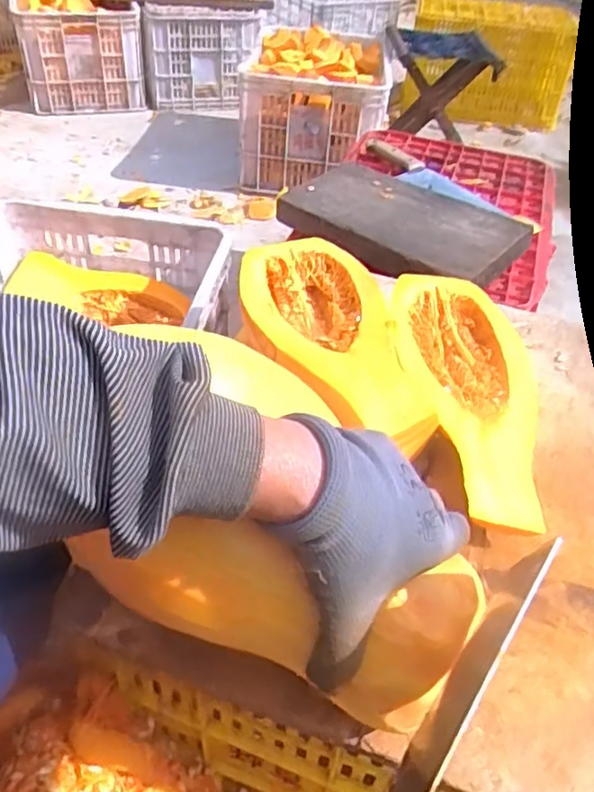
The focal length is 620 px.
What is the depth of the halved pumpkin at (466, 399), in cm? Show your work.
Edge pixels: (427, 275), (542, 533)
Actual span ≈ 25.0 cm
Span in pixels = √((542 - 427)² + (533 - 275)²) = 282 px
Depth = focal length · actual span / span in pixels = 620 · 25.0 / 282 = 55.0 cm
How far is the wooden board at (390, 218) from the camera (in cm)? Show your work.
Edge pixels: (282, 194), (505, 271)
Actual span ≈ 32.5 cm
Span in pixels = √((505 - 282)² + (271 - 194)²) = 236 px
Depth = focal length · actual span / span in pixels = 620 · 32.5 / 236 = 85.4 cm
